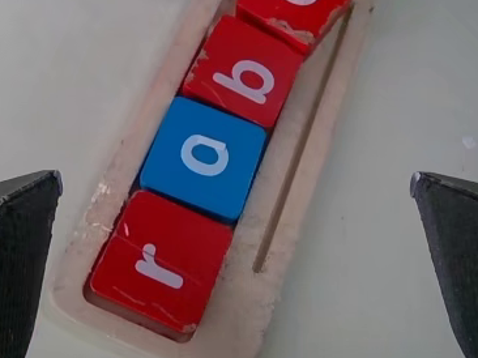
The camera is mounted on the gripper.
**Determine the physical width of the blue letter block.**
About 3.0cm

